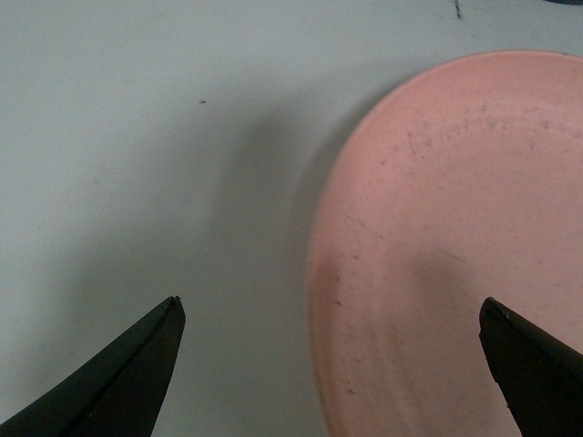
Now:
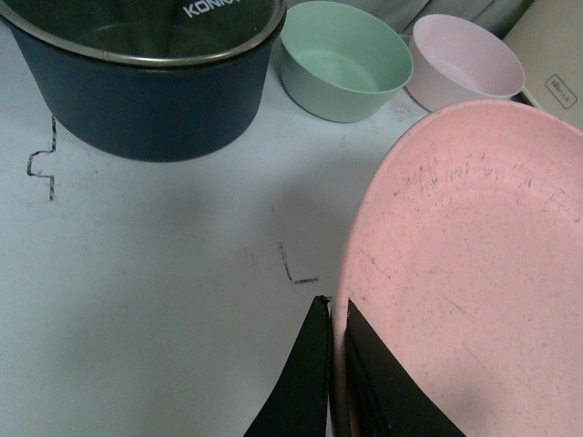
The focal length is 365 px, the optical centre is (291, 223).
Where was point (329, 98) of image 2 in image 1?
out of view
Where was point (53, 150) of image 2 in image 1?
out of view
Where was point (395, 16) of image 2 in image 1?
out of view
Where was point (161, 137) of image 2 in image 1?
out of view
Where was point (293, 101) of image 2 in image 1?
out of view
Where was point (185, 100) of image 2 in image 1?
out of view
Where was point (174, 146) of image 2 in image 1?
out of view
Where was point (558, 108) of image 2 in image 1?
out of view
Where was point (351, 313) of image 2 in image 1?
on the gripper
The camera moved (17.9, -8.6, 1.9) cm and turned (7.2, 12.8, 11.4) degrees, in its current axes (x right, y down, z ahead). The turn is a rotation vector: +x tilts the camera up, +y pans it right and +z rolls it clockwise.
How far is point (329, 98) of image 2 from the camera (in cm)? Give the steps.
In image 1: out of view, so can't triangulate
Estimated depth ≈ 29.0 cm
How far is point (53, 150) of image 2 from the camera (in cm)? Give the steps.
In image 1: out of view, so can't triangulate
Estimated depth ≈ 24.0 cm
